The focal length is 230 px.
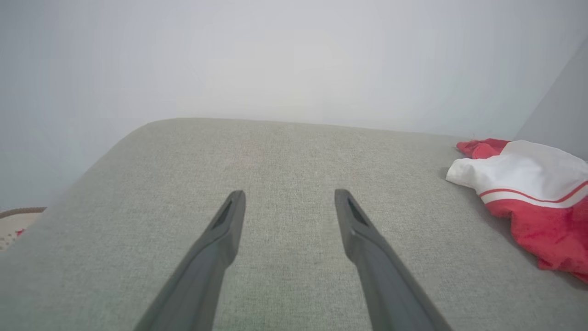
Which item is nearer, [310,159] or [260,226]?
[260,226]

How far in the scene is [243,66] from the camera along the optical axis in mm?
463

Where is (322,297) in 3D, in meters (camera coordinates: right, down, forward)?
(0.024, 0.110, 0.177)

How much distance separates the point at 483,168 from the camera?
0.946 feet

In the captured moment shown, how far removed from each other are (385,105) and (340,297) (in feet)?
1.54

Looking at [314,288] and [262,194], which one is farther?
[262,194]

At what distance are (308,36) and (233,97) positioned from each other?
0.663 ft

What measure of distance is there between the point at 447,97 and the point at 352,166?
16.28 inches

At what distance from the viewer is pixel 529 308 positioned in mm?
169

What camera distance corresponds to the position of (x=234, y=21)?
0.42 meters

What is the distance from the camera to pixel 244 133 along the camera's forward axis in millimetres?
377

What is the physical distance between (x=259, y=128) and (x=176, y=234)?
21.7cm

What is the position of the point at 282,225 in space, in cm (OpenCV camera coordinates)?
(-1.0, 6.7, 22.7)

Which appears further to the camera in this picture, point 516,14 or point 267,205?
point 516,14

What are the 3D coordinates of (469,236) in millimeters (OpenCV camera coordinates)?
(176, 77, 218)

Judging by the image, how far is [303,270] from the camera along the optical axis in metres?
0.19

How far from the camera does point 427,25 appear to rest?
44.3 cm

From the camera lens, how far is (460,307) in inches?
6.73

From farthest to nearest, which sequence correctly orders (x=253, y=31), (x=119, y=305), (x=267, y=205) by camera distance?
1. (x=253, y=31)
2. (x=267, y=205)
3. (x=119, y=305)

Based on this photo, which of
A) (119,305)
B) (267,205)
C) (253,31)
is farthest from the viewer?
(253,31)

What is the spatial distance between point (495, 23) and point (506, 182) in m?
0.39

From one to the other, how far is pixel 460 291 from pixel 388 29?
458 millimetres

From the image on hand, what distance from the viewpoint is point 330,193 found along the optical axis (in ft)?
0.85
